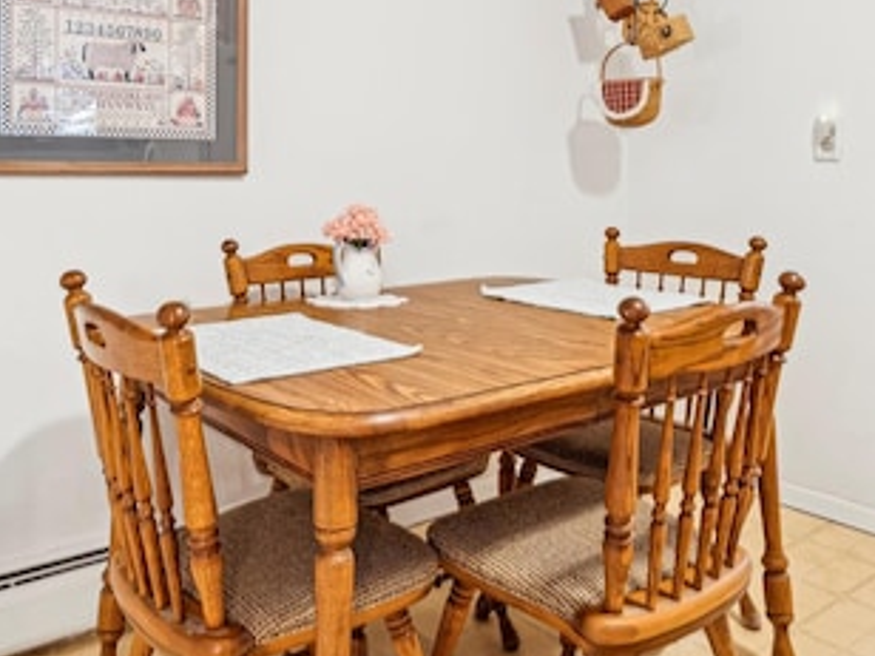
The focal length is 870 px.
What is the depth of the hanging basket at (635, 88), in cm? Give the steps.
Edges: (626, 44), (626, 130)
Physical size ≈ 28.7 cm
Size in the image = 130 − 44 = 86 px
Depth = focal length × physical size / size in the image = 870 × 28.7 / 86 = 290.3 cm
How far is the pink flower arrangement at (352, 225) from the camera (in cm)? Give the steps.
Edges: (323, 227), (389, 234)
Physical size ≈ 15.6 cm
Size in the image = √((389 − 323)² + (234 − 227)²) = 66 px
Depth = focal length × physical size / size in the image = 870 × 15.6 / 66 = 205.6 cm
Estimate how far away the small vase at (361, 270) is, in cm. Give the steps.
Edges: (358, 238), (358, 302)
Physical size ≈ 15.0 cm
Size in the image = 302 − 238 = 64 px
Depth = focal length × physical size / size in the image = 870 × 15.0 / 64 = 203.9 cm
